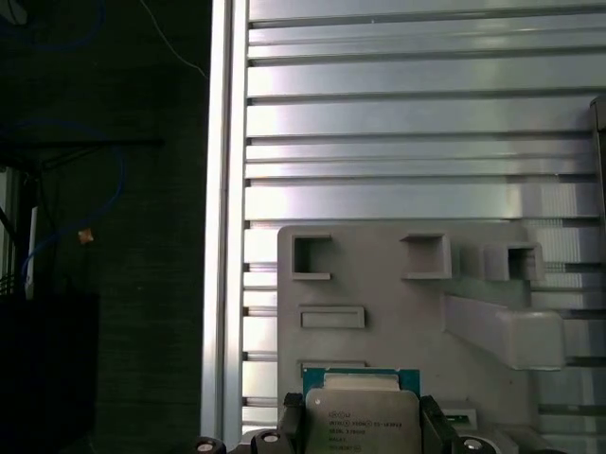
(1) From where the camera stands, is the point at <500, 398> or the cpu seen at <362, 418> closer?
Solution: The closer one is the cpu seen at <362, 418>.
(2) From where the camera stands, is the point at <492, 345> or the point at <299, 139> closer?
Solution: The closer one is the point at <492, 345>.
(3) From where the camera stands, is the point at <195, 64> or the point at <414, 26> closer?
Solution: The closer one is the point at <414, 26>.
(4) From where the camera stands, is the point at <396, 341> or the point at <111, 319> closer?
Solution: The closer one is the point at <396, 341>.
(5) If I drew a straight line from the cpu seen at <362, 418> to the point at <492, 345>, how long would it be?
Solution: That's roughly 4.5 inches.
